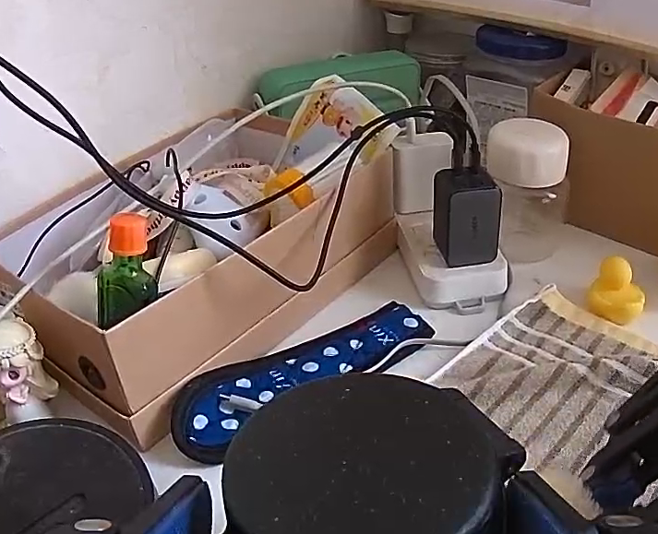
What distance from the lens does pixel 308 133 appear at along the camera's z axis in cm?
57.2

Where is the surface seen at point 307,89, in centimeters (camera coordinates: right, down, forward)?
(-1.9, -15.7, 59.9)

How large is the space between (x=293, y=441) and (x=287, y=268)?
33.2 centimetres

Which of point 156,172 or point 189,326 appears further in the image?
point 156,172

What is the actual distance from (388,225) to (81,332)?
272mm

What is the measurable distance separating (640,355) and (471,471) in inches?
14.89

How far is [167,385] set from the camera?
1.359 feet

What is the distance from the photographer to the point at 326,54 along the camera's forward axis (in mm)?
701

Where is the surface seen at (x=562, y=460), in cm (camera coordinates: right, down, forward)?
(13.8, 11.3, 38.0)

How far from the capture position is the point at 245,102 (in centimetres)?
63.9

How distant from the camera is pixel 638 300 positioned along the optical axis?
47.7 centimetres

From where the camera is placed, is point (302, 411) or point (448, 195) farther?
point (448, 195)

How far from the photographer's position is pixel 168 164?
52.9 cm

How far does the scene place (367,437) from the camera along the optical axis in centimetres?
12.9

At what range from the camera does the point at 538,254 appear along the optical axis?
54.9 centimetres

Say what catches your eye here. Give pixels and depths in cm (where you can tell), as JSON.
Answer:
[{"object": "yellow duck", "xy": [616, 288], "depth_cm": 48.0}, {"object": "striped towel", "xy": [559, 366], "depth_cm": 43.0}, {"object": "cloth", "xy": [568, 481]}, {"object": "black lidded container", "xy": [365, 495], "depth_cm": 11.8}]

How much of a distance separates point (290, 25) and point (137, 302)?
37.0 cm

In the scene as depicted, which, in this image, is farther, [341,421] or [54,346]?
[54,346]
